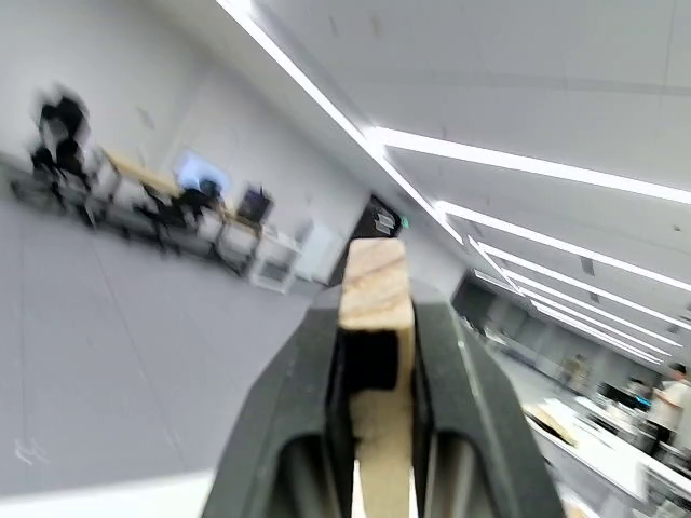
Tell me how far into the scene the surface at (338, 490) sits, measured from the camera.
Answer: 0.062 m
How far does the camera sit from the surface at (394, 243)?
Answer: 0.090 m
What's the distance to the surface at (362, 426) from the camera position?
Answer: 0.073 m
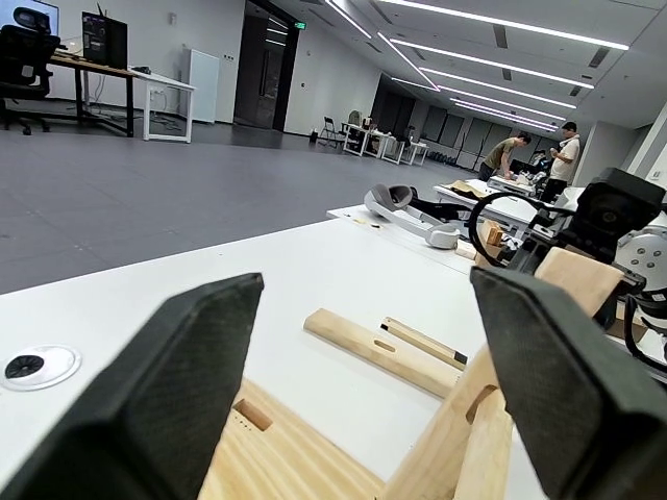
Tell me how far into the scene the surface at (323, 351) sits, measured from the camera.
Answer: 0.396 m
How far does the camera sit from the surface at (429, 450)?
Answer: 0.219 m
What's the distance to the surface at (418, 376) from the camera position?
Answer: 0.383 m
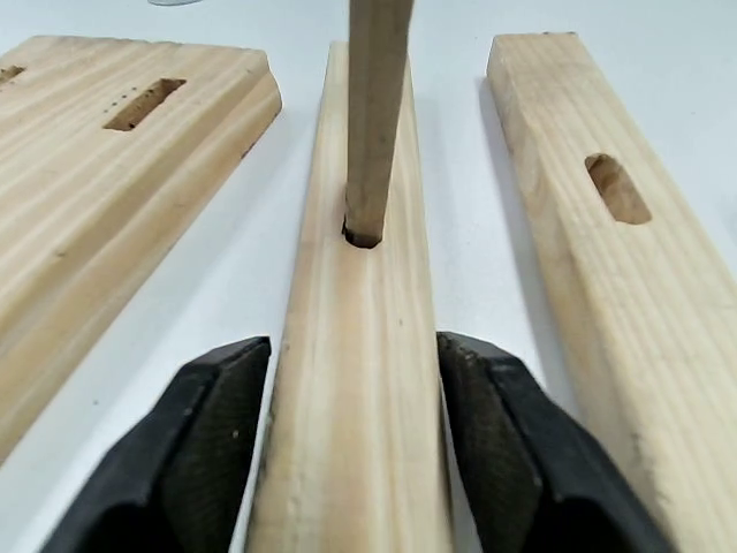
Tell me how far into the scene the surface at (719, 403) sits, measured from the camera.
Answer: 0.075 m
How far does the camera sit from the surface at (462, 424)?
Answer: 0.082 m
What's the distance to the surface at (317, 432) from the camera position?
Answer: 0.078 m
